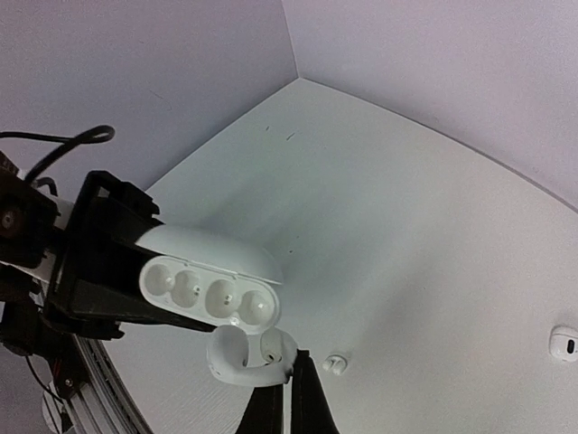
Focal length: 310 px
Input: Can you tell me which is farther away, pixel (206,268) or pixel (375,181)?
Output: Pixel (375,181).
Input: Identify whichever of pixel (466,155) and pixel (313,274) lies farther from the camera.
Output: Pixel (466,155).
Input: closer to camera: pixel (488,151) or pixel (165,282)?
Output: Pixel (165,282).
Input: Estimate the distance between the camera and pixel (320,127). Use cm.
Output: 61.4 cm.
